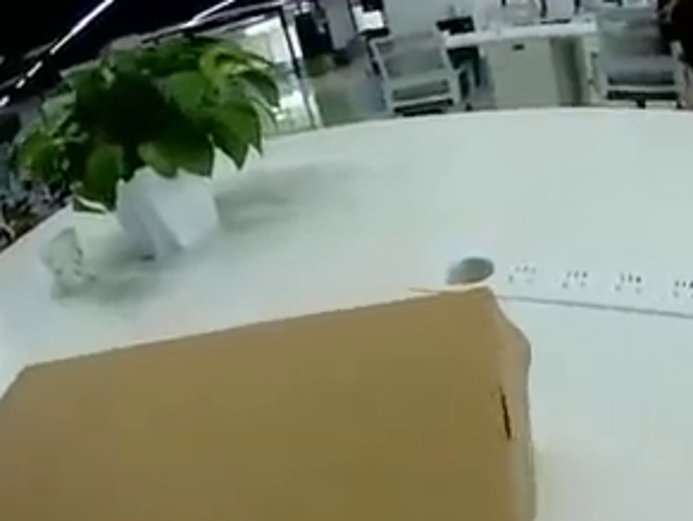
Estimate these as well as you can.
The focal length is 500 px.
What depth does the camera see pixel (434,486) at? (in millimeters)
about 117 millimeters

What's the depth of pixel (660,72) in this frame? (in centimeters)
about 232.5 centimeters

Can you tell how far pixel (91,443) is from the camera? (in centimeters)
about 17.8 centimeters

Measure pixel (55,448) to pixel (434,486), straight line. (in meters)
about 0.167 meters

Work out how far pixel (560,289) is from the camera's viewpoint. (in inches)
about 13.8 inches

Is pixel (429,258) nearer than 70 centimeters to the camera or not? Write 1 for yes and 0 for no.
1

